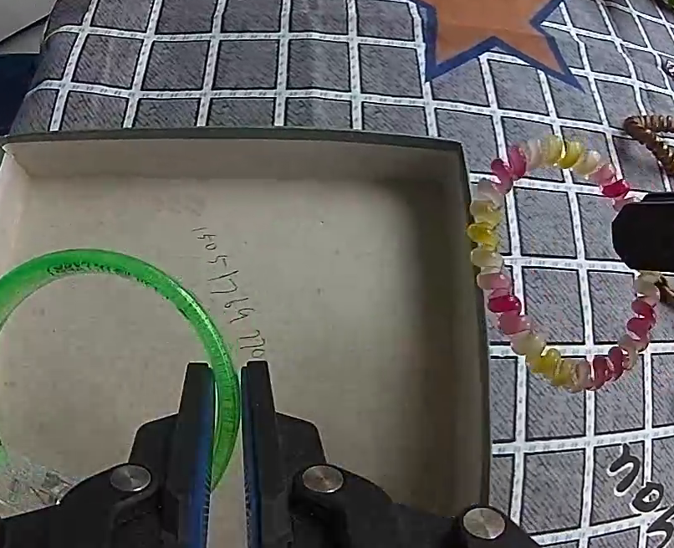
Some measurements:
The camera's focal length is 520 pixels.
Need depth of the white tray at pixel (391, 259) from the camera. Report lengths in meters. ~0.251m
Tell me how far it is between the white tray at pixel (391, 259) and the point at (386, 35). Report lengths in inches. ~6.0in
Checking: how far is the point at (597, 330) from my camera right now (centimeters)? ~25.5cm
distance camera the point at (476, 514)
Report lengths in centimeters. ~7.3cm
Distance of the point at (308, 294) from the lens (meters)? ~0.243m
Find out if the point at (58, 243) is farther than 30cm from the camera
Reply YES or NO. NO
